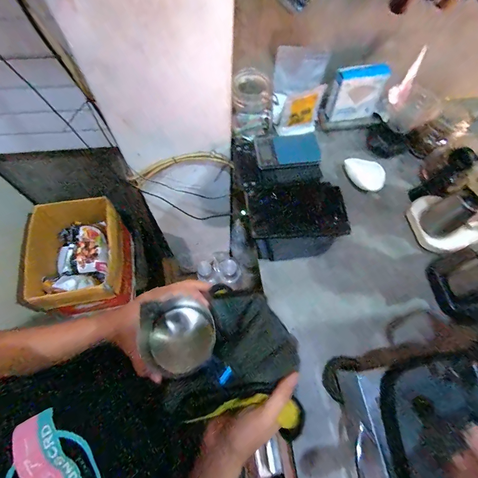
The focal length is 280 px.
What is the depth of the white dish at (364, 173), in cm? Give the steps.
Endpoints: (345, 173), (385, 173)
Physical span ≈ 9.1 cm
Span in pixels = 385 - 345 = 40 px
Distance from the camera = focal length * physical span / span in pixels = 280 * 9.1 / 40 = 63.7 cm
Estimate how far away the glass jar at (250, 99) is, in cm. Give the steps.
Endpoints: (251, 67), (251, 140)
Physical span ≈ 16.9 cm
Span in pixels = 140 - 67 = 73 px
Distance from the camera = focal length * physical span / span in pixels = 280 * 16.9 / 73 = 64.8 cm
